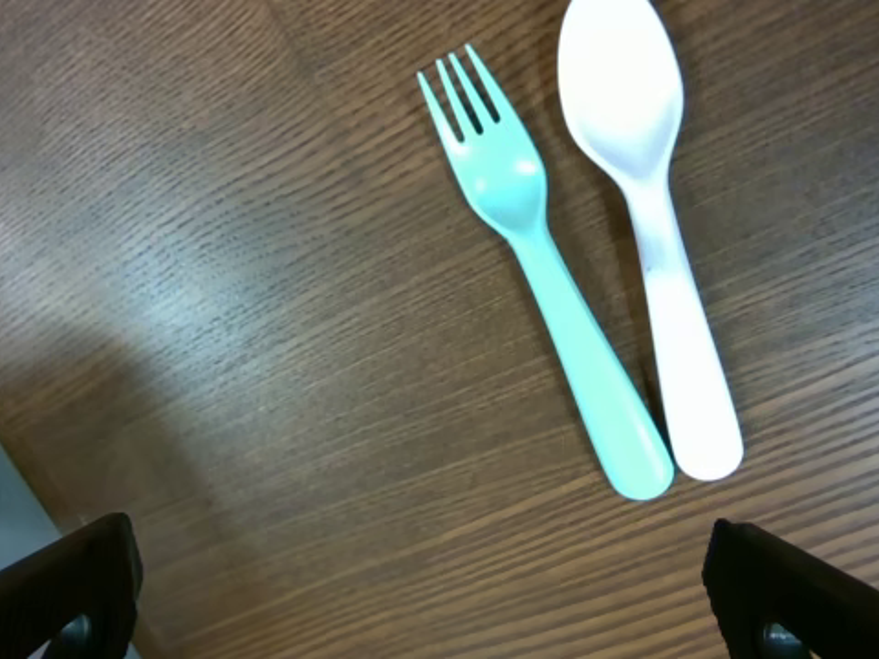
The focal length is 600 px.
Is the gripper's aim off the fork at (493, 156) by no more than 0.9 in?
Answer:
no
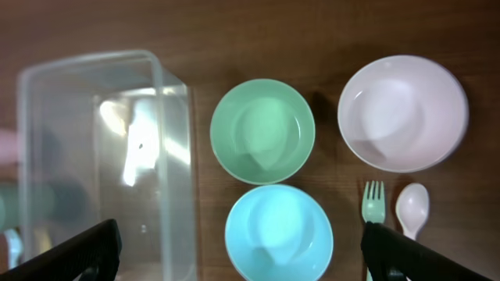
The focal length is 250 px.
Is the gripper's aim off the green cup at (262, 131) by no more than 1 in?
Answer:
no
